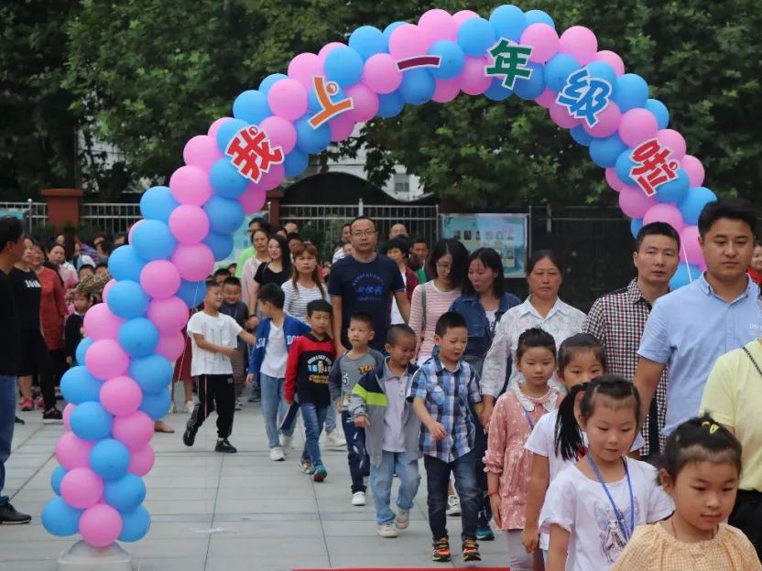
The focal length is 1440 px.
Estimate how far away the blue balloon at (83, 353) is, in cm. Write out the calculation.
Endpoints: (87, 337), (77, 365)
Actual size ~ 17.5 cm
Size in the image = sqrt((87 - 77)**2 + (365 - 337)**2) = 30 px
Distance from the camera = focal length * actual size / size in the image = 1440 * 17.5 / 30 = 840.0 cm
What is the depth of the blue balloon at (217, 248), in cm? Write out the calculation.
Endpoints: (204, 243), (233, 243)
Actual size ~ 17.9 cm
Size in the image = 233 - 204 = 29 px
Distance from the camera = focal length * actual size / size in the image = 1440 * 17.9 / 29 = 888.8 cm
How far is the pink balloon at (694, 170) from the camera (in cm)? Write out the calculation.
Endpoints: (686, 154), (699, 186)
Actual size ~ 22.9 cm
Size in the image = sqrt((699 - 686)**2 + (186 - 154)**2) = 35 px
Distance from the camera = focal length * actual size / size in the image = 1440 * 22.9 / 35 = 942.2 cm
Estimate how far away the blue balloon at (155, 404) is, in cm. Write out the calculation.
Endpoints: (161, 390), (161, 420)
Actual size ~ 17.5 cm
Size in the image = 420 - 390 = 30 px
Distance from the camera = focal length * actual size / size in the image = 1440 * 17.5 / 30 = 840.0 cm
